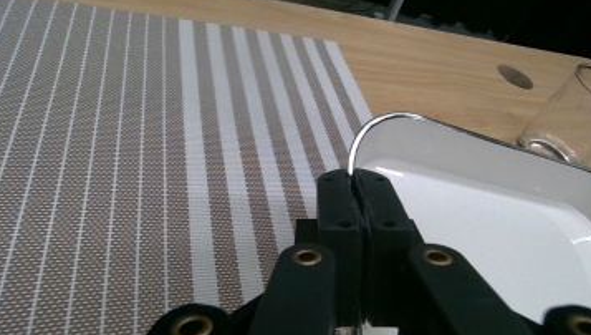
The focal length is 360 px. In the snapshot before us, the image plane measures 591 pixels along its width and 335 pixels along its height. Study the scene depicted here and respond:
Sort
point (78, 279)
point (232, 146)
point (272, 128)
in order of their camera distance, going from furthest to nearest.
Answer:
1. point (272, 128)
2. point (232, 146)
3. point (78, 279)

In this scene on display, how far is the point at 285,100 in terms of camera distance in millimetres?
287

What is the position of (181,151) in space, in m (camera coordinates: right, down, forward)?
(-0.071, -0.010, 0.228)

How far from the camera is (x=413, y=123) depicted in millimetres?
159

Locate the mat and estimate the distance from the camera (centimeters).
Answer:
(88, 146), 21.5 centimeters

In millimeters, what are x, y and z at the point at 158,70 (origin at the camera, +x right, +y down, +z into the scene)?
(-101, -71, 273)

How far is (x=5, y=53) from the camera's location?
0.247 meters

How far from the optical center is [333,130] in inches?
10.94

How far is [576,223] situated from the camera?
0.607 feet

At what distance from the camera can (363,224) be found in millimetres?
86

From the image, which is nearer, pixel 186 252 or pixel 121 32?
pixel 186 252

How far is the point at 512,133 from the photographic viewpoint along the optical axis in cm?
34.2

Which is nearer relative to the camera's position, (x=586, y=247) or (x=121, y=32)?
(x=586, y=247)

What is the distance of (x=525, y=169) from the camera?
17.5 cm

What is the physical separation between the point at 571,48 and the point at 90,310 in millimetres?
1395

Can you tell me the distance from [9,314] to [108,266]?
3.9 cm

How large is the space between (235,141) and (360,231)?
0.177 meters

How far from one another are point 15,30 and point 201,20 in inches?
5.30

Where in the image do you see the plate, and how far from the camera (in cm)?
(494, 204), 18.0 cm
